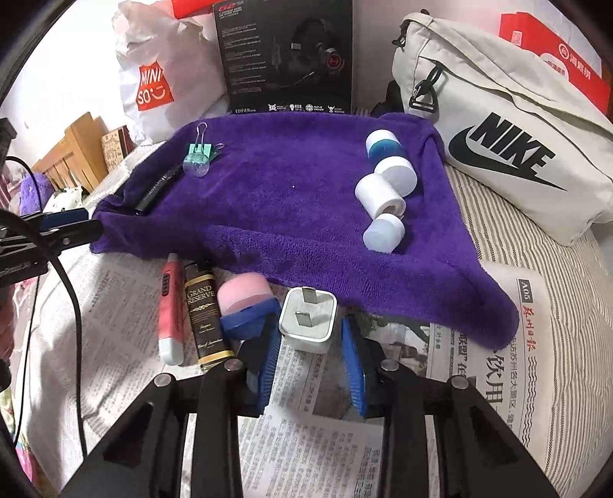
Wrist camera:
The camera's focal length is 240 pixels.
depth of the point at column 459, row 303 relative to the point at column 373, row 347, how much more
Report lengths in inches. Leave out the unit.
1.0
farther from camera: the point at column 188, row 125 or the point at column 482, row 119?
point at column 188, row 125
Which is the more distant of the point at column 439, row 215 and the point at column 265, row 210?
point at column 265, row 210
